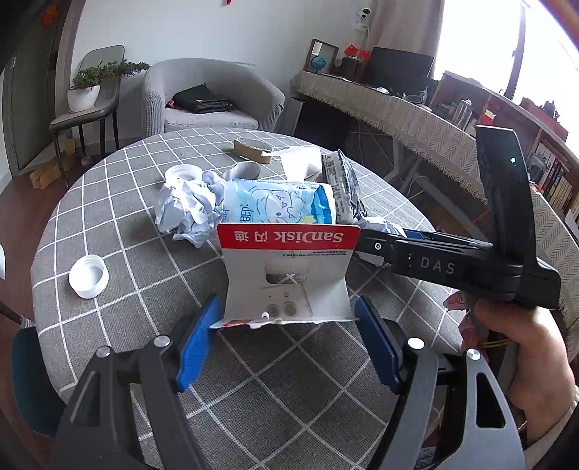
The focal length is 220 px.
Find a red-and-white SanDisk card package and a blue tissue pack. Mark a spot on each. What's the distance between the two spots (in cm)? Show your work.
Red-and-white SanDisk card package: pixel (288, 268), depth ≈ 12.7 cm
Blue tissue pack: pixel (277, 203), depth ≈ 13.5 cm
Difference in the image plane ≈ 3.9 cm
Depth difference = 13.5 − 12.7 = 0.8 cm
Total distance = √(difference in the image plane² + depth difference²) = √(3.9² + 0.8²) = 4.0 cm
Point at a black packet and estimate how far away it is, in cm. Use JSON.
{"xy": [346, 188], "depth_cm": 18.6}
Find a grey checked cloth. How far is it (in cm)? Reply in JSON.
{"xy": [119, 260], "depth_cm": 12.5}
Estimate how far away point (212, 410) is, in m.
0.081
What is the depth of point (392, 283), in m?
0.180
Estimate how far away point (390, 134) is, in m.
0.817
